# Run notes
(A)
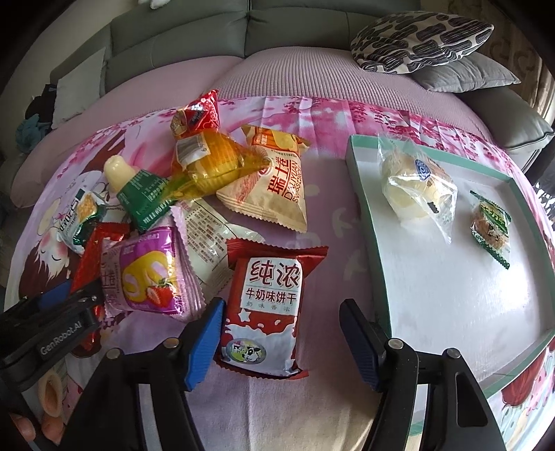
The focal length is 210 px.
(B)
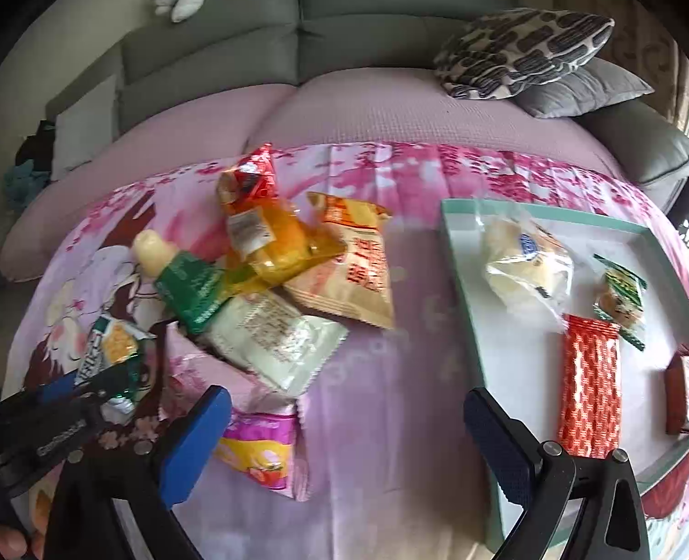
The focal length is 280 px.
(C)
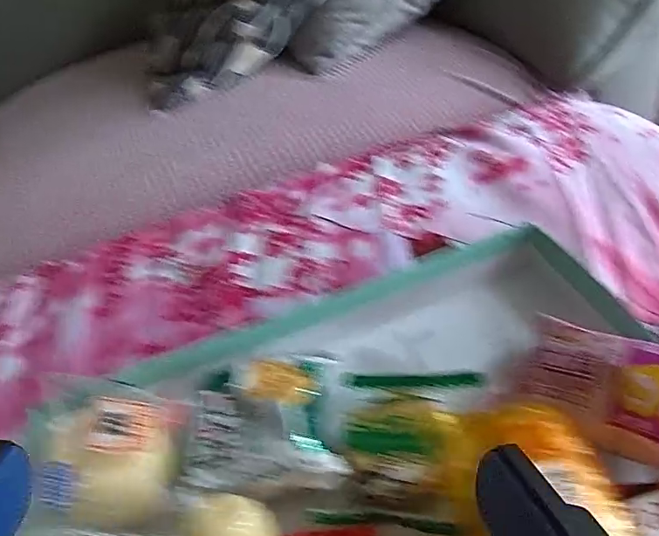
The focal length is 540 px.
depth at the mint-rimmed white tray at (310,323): 27.2 centimetres
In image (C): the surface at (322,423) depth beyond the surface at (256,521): 5.5 centimetres
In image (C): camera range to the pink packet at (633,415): 18.0 centimetres
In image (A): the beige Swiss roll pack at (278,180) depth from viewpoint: 14.0 centimetres
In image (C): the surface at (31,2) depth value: 75.1 centimetres
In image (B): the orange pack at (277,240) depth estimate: 15.2 centimetres
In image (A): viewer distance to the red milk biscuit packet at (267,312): 10.2 centimetres
